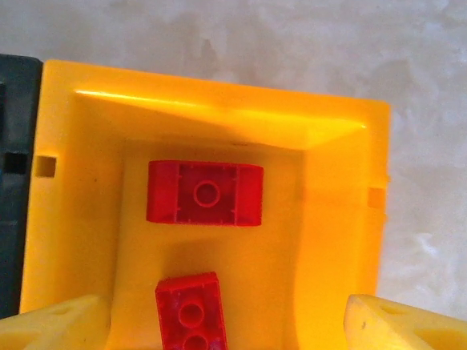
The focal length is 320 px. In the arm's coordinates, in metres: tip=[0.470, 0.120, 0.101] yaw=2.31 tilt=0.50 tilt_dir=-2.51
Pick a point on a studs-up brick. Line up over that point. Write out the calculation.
Studs-up brick: pixel (194, 328)
Where the gripper would land: (218, 261)
Error right in the picture ≈ -0.013 m
Error up in the picture ≈ -0.029 m
Picture right, in the arm's axes = (cos(yaw), sin(yaw)) = (cos(2.31), sin(2.31)) = (-0.674, 0.739)
Picture up, in the arm's axes = (-sin(yaw), cos(yaw)) = (-0.739, -0.674)
Move = error right × picture right + error up × picture up = -0.013 × (-0.674, 0.739) + (-0.029) × (-0.739, -0.674) = (0.030, 0.010) m
New position = tip + move = (0.470, 0.120) + (0.030, 0.010) = (0.500, 0.130) m
Distance to move = √(0.030² + 0.010²) = 0.032 m
Lined up to begin with (within 0.02 m)? 0.032 ≥ 0.02, so no
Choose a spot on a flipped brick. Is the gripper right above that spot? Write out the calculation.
Flipped brick: pixel (204, 193)
Where the gripper would land: (218, 261)
Error right in the picture ≈ -0.007 m
Error up in the picture ≈ 0.038 m
Picture right, in the arm's axes = (cos(yaw), sin(yaw)) = (cos(2.31), sin(2.31)) = (-0.674, 0.739)
Picture up, in the arm's axes = (-sin(yaw), cos(yaw)) = (-0.739, -0.674)
Move = error right × picture right + error up × picture up = -0.007 × (-0.674, 0.739) + 0.038 × (-0.739, -0.674) = (-0.023, -0.031) m
New position = tip + move = (0.470, 0.120) + (-0.023, -0.031) = (0.447, 0.089) m
Distance to move = √((-0.023)² + (-0.031)²) = 0.039 m
Lined up (within 0.02 m)? 0.039 ≥ 0.02, so no
